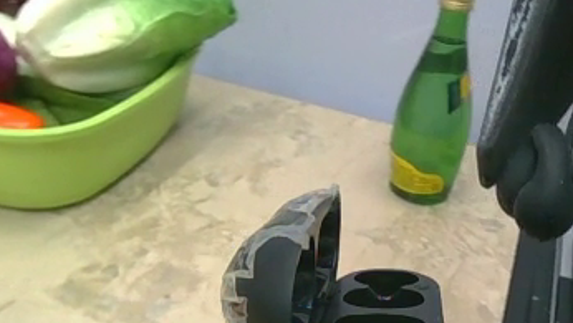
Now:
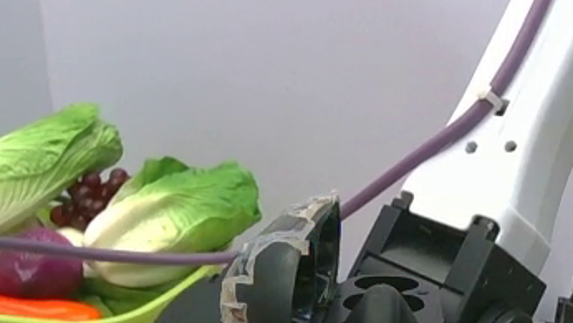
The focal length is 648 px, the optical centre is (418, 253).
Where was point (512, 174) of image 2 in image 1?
moved
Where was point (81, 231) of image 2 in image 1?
[13, 16]
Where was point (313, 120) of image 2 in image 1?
out of view
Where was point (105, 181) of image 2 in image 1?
out of view
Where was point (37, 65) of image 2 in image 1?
out of view
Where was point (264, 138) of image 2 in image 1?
out of view
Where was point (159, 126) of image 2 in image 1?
out of view
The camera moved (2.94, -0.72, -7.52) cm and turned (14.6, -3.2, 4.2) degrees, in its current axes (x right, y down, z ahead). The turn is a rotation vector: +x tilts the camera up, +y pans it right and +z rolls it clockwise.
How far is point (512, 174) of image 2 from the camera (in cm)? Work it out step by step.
In image 1: it moved, so can't triangulate
Depth by eye ≈ 27.8 cm
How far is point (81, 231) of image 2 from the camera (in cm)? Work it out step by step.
In image 1: (13, 16)
Lens distortion: small
Without the rotation = (13, 16) rotated by (-14.6, 3.2, -4.2) degrees = (71, 221)
Disparity in x = 71 - 81 = -10 px
Pixels from centre = 71 - 418 = -347 px
Depth = (focal length · move right - pixels from centre · move ahead) / disparity = (648 · 2.94 - (-347) · (-7.52)) / (-10) = (1905.12 - 2609.44) / (-10) = -704.32 / (-10) = 70.4 cm
